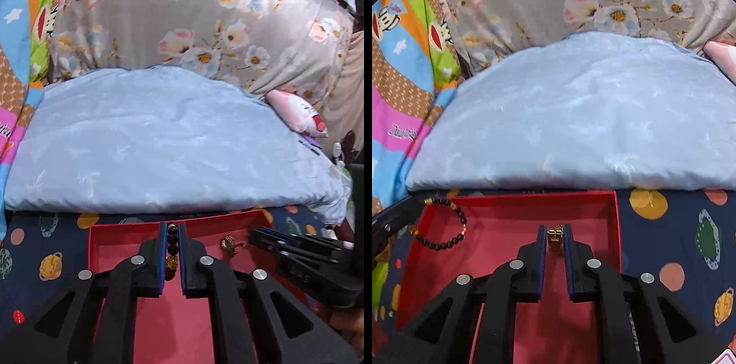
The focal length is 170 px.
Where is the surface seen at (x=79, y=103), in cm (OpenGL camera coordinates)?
(-29.0, 22.5, -39.2)

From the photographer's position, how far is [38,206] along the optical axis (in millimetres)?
177

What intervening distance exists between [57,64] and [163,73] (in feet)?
1.851

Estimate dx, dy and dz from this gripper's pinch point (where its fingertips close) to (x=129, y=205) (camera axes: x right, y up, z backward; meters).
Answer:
(-0.060, 0.004, -0.087)

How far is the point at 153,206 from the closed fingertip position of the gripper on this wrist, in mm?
102

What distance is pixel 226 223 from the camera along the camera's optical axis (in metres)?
0.234

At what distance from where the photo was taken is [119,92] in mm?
516

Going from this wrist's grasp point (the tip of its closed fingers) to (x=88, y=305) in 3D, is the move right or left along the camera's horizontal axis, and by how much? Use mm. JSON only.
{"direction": "left", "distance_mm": 26}

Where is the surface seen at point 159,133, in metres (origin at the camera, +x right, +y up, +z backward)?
(-0.048, 0.105, -0.356)

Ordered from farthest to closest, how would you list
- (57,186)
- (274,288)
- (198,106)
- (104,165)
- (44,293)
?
(198,106), (104,165), (57,186), (44,293), (274,288)

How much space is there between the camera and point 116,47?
0.620 meters

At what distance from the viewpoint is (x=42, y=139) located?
0.816 ft

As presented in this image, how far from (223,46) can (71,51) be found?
0.796 meters

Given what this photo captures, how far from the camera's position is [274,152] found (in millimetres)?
453

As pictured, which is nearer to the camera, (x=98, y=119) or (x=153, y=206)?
(x=153, y=206)

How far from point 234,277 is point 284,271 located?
8.1cm

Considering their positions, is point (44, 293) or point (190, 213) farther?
point (190, 213)

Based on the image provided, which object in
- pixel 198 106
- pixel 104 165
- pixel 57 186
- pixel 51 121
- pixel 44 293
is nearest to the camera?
pixel 44 293

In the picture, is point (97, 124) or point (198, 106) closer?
point (97, 124)

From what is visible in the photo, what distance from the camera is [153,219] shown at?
0.238 m

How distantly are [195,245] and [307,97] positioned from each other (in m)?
1.343

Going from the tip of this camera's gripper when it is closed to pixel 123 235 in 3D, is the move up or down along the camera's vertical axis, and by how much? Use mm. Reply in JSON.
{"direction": "down", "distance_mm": 28}

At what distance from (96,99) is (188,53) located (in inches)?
23.59

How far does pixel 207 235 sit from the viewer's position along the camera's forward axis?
24.2 centimetres

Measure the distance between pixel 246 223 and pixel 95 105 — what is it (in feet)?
1.528

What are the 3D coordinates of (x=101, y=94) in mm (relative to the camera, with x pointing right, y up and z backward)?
(-260, 287, -468)

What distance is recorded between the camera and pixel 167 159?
29.7cm
